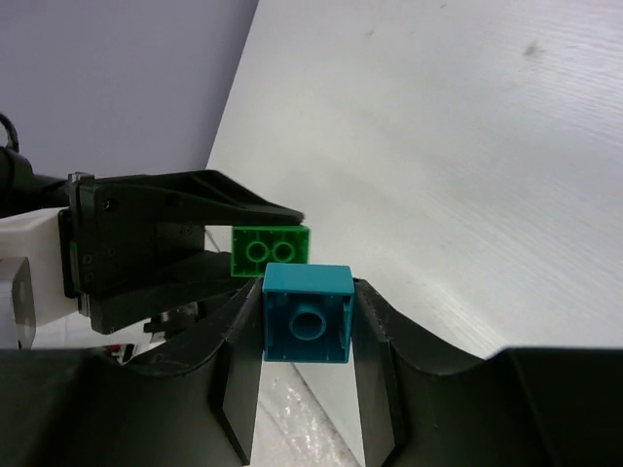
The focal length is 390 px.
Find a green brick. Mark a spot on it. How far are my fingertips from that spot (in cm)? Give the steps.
Where the fingertips would meet: pixel (308, 285), depth ≈ 14.9 cm
Green brick: pixel (258, 247), depth ≈ 23.5 cm
Ahead = object depth - fingertip depth = 23.5 - 14.9 = 8.6 cm
Right of the fingertips ≈ -3.0 cm
Down from the fingertips ≈ -1.1 cm
Distance = sqrt(ahead^2 + right^2 + down^2) = sqrt(8.6^2 + (-3.0)^2 + (-1.1)^2) = 9.2 cm
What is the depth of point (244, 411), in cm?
10.0
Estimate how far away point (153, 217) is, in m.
0.206
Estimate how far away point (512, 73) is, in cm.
32.0
